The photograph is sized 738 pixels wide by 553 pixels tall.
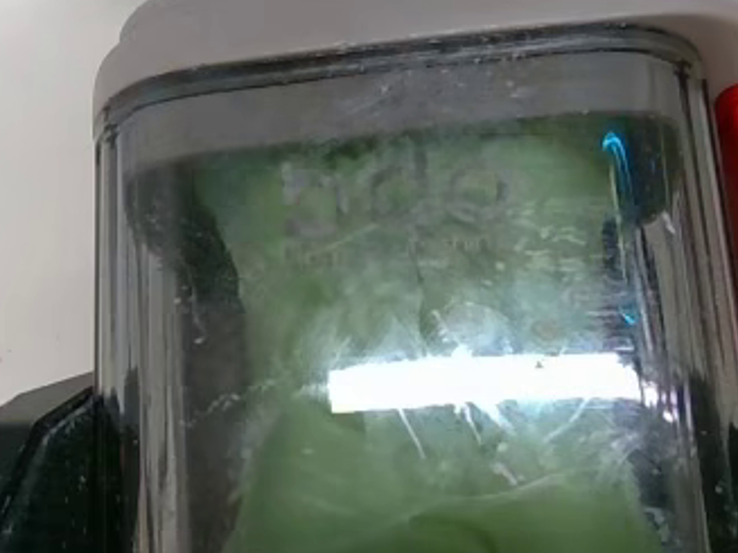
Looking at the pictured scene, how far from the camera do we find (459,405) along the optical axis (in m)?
0.076

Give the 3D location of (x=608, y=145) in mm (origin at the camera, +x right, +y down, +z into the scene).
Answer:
(22, -12, 83)

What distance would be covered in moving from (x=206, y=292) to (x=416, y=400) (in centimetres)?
2.2

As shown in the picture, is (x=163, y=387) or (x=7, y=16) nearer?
(x=163, y=387)

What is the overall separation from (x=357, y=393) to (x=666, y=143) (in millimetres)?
37

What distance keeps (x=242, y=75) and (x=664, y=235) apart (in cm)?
4.2

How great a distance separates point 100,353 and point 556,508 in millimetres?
46

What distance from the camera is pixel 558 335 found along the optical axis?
7.8 centimetres

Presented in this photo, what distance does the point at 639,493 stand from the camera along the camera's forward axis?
2.89 inches

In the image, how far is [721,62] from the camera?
0.295 ft

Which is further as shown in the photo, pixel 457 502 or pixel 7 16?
pixel 7 16

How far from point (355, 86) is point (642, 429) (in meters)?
0.041

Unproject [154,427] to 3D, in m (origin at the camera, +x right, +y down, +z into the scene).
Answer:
(-0.019, 0.014, 0.079)

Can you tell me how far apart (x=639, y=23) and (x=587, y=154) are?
14 mm

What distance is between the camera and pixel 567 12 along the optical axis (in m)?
0.085

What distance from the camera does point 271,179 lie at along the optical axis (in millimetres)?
84

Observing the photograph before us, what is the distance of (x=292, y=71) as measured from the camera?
0.086 meters

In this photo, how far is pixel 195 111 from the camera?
0.086m

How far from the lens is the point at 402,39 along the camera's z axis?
3.35 inches

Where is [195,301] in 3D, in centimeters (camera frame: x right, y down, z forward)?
(-1.6, 0.2, 8.2)
